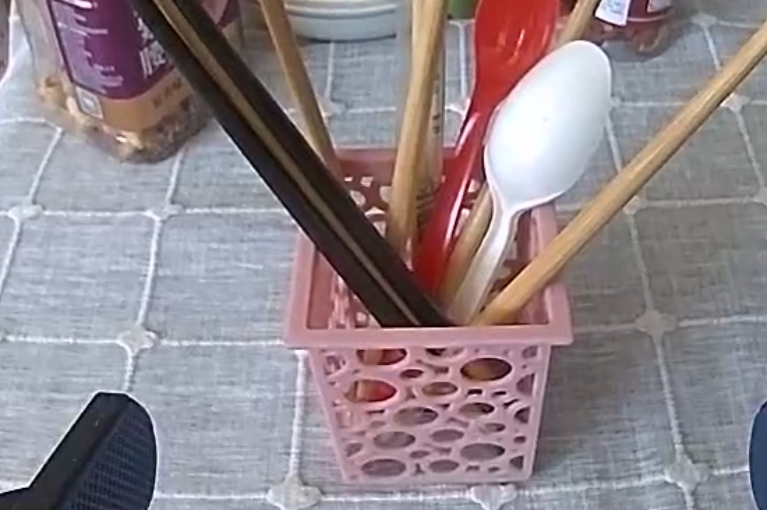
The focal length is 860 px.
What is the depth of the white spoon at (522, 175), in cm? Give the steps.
Physical span ≈ 2.8 cm
Opposite edges: (483, 145), (556, 201)
Span in pixels = sqrt((556 - 483)^2 + (201 - 145)^2) = 92 px
Distance from the camera = focal length * physical span / span in pixels = 860 * 2.8 / 92 = 26.2 cm
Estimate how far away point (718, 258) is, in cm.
38.0
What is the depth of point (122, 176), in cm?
40.8
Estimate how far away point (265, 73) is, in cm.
46.5
